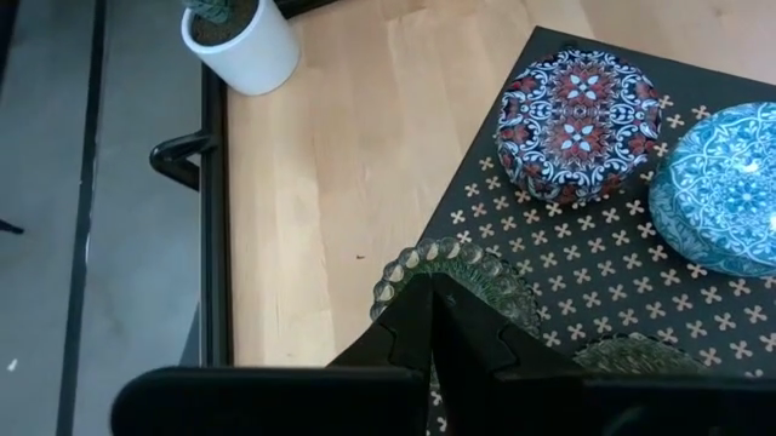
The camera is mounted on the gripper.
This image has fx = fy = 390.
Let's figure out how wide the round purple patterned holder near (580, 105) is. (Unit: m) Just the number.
0.060
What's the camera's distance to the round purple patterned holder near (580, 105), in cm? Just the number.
15.7
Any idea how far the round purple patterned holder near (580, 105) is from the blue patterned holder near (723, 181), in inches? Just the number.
2.2
